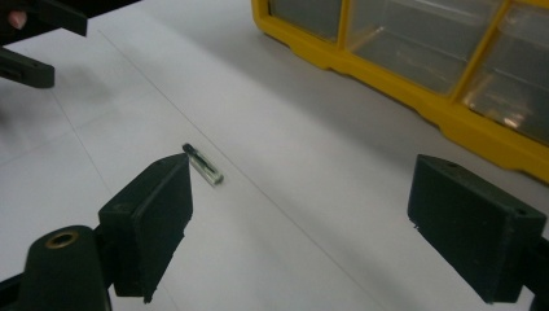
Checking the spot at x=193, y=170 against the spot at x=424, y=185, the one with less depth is the spot at x=424, y=185.
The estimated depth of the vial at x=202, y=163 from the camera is 0.238 metres.
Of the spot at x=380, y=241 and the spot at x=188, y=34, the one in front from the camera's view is the spot at x=380, y=241.
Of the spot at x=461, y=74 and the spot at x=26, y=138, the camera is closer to the spot at x=461, y=74.
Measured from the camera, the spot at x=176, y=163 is 0.088 metres away.
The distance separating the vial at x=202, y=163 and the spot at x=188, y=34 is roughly 0.241 metres.
